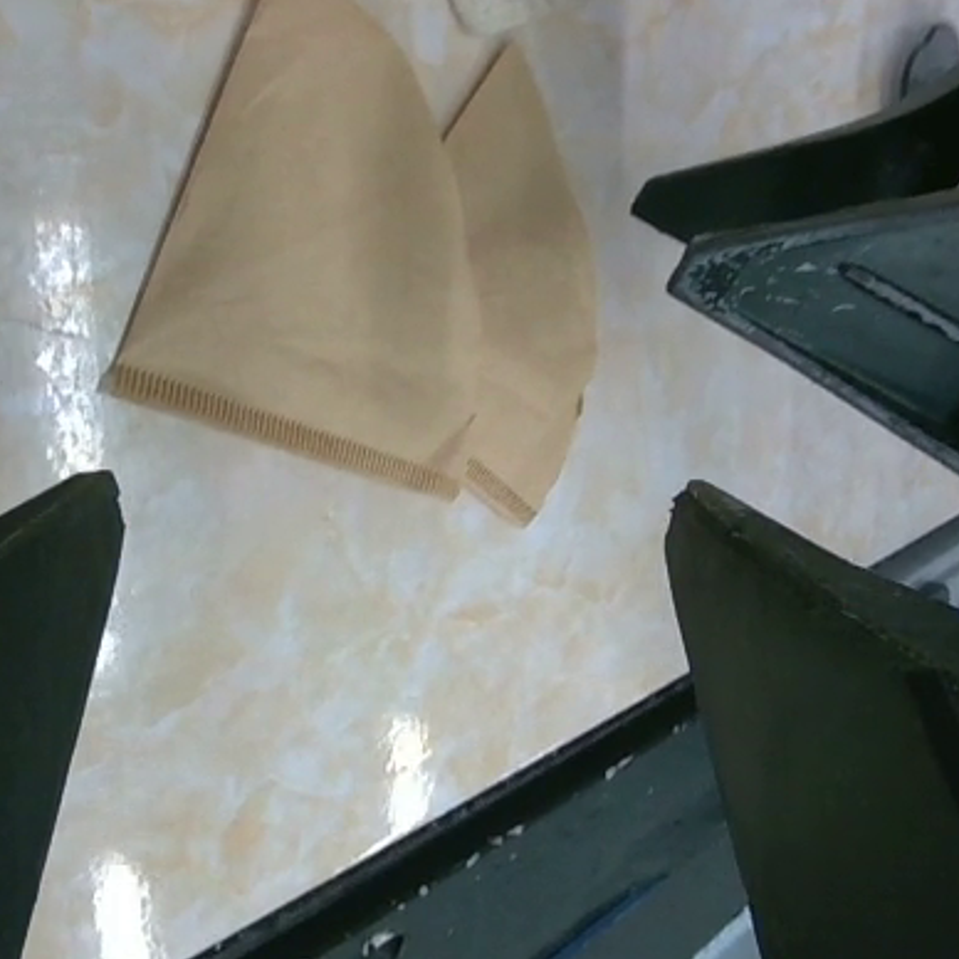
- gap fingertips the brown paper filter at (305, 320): 10.8 cm
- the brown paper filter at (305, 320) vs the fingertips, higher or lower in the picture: higher
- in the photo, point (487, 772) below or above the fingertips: below
